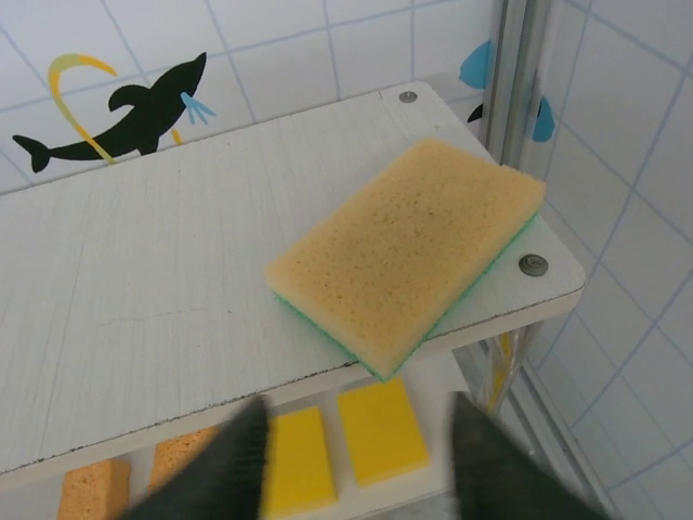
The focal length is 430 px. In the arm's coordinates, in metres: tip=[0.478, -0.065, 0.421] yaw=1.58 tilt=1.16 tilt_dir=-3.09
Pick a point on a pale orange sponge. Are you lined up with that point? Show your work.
Pale orange sponge: pixel (406, 251)
Where the gripper would land if lowered vertically: (381, 482)
Error right in the picture ≈ 0.016 m
Error up in the picture ≈ 0.083 m
Picture right, in the arm's axes = (cos(yaw), sin(yaw)) = (cos(1.58), sin(1.58)) = (-0.009, 1.000)
Picture up, in the arm's axes = (-sin(yaw), cos(yaw)) = (-1.000, -0.009)
Move = error right × picture right + error up × picture up = 0.016 × (-0.009, 1.000) + 0.083 × (-1.000, -0.009) = (-0.083, 0.015) m
Goal = tip + move = (0.478, -0.065) + (-0.083, 0.015) = (0.395, -0.050) m
Distance to move = √((-0.083)² + 0.015²) = 0.084 m
Lined up (within 0.02 m)? 0.084 ≥ 0.02, so no
